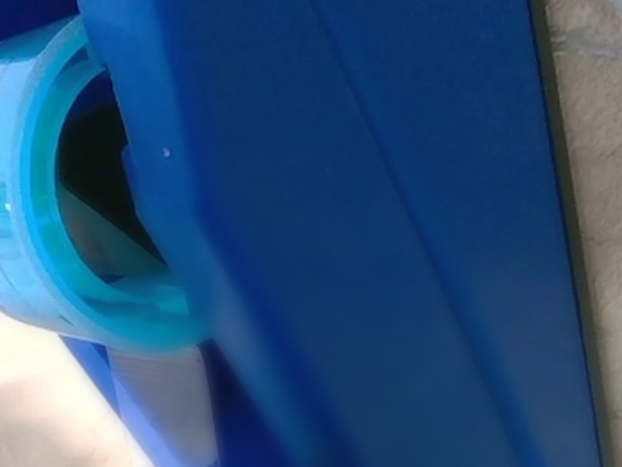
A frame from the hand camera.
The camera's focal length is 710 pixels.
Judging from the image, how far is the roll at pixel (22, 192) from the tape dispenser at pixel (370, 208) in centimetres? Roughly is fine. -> 4 cm
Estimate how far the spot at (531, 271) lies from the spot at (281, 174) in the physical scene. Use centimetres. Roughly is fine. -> 5 cm
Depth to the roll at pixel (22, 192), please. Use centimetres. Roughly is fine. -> 7 cm
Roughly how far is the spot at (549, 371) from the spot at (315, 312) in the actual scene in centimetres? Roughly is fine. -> 5 cm
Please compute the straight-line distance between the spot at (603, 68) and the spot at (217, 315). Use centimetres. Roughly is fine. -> 7 cm
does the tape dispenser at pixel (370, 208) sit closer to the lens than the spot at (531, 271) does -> yes
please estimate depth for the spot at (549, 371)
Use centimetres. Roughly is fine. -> 10 cm
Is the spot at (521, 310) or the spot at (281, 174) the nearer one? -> the spot at (281, 174)
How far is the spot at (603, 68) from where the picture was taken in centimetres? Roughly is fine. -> 10 cm
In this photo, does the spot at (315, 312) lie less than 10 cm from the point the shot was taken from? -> yes
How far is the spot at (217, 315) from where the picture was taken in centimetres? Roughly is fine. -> 7 cm
